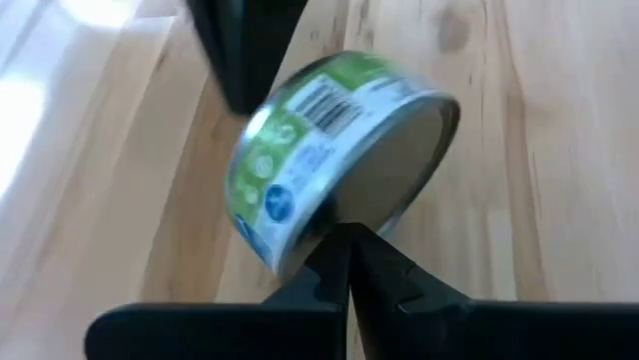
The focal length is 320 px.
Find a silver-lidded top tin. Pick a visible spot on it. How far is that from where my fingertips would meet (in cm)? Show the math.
Where the fingertips would meet: pixel (351, 239), depth ≈ 11.0 cm
Silver-lidded top tin: pixel (346, 136), depth ≈ 8.3 cm
Ahead = object depth - fingertip depth = 8.3 - 11.0 = -2.7 cm
Right of the fingertips ≈ -0.4 cm
Down from the fingertips ≈ -3.1 cm
Total distance = sqrt(ahead^2 + right^2 + down^2) = sqrt((-2.7)^2 + (-0.4)^2 + (-3.1)^2) = 4.1 cm
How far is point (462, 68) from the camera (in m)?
0.180
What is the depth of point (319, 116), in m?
0.086
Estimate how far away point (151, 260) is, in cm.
16.8
